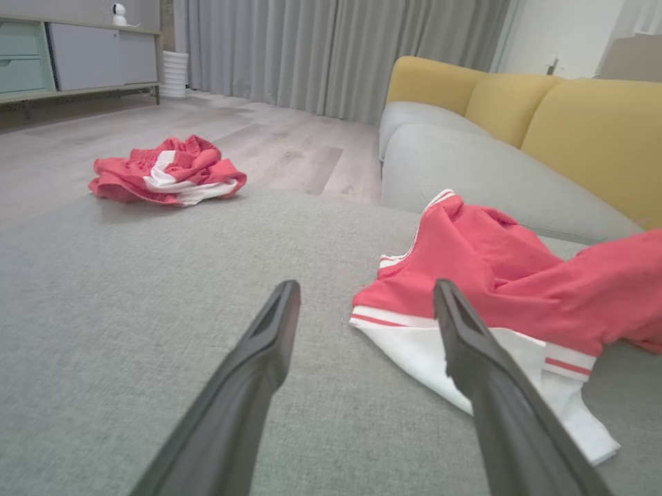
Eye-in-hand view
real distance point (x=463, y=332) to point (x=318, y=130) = 2.93 meters
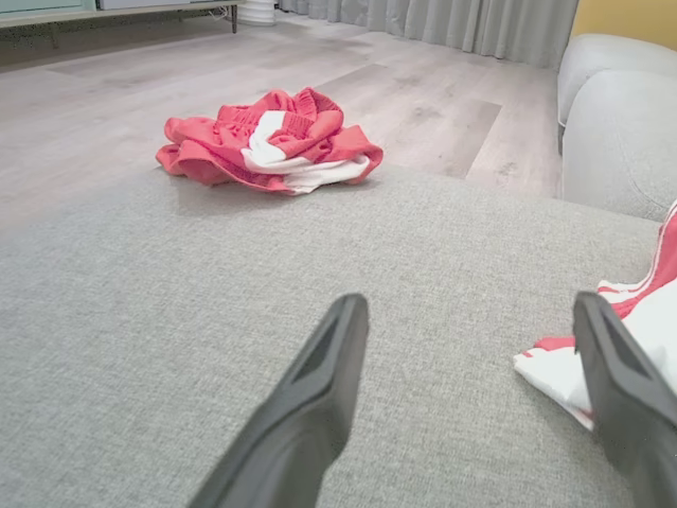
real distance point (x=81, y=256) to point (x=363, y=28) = 3.81 meters
